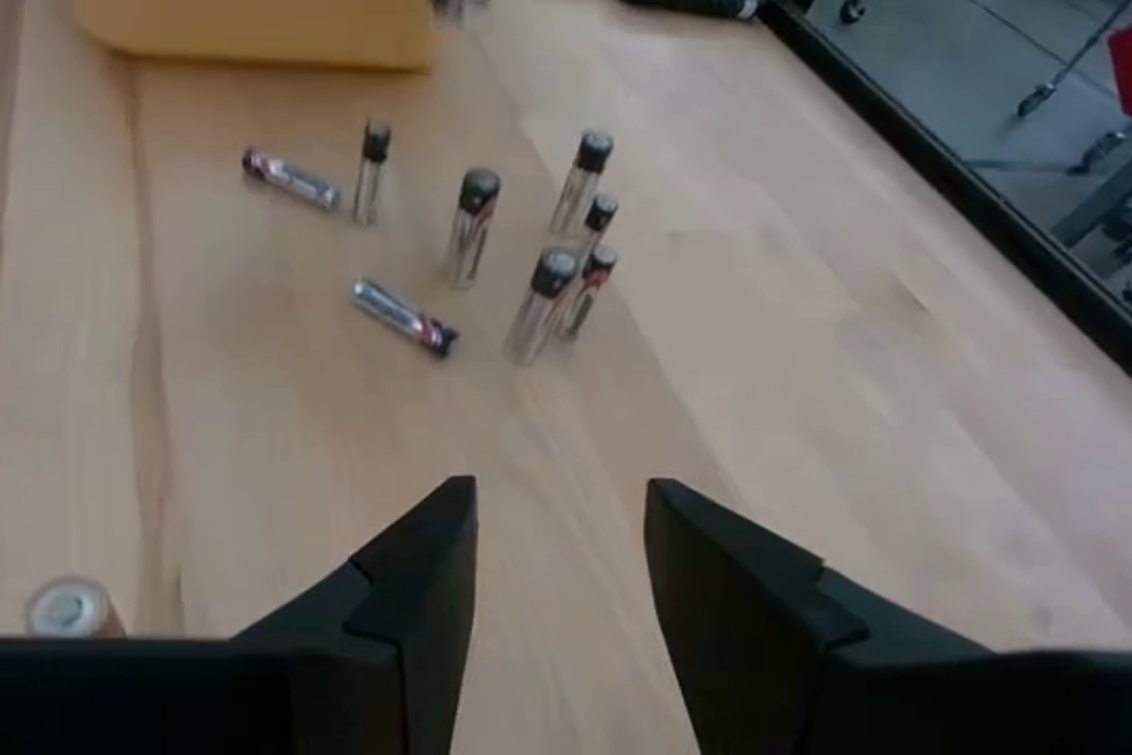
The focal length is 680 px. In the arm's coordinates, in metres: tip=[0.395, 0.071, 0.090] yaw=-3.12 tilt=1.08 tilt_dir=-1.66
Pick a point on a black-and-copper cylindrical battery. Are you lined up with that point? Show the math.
Black-and-copper cylindrical battery: at (481, 187)
Spot straight below the gripper: (469, 682)
Gap right in the image ≈ -0.010 m
Gap up in the image ≈ 0.153 m
Image right, in the arm's axes = (cos(yaw), sin(yaw)) = (cos(-3.12), sin(-3.12)) = (-1.000, -0.022)
Image up, in the arm's axes = (-sin(yaw), cos(yaw)) = (0.022, -1.000)
Move = gap right × image right + gap up × image up = -0.010 × (-1.000, -0.022) + 0.153 × (0.022, -1.000) = (0.013, -0.153) m
Target = tip + move = (0.395, 0.071) + (0.013, -0.153) = (0.408, -0.082) m
Length of the move = √(0.013² + (-0.153)²) = 0.154 m
Lined up (within 0.02 m)? 0.154 ≥ 0.02, so no
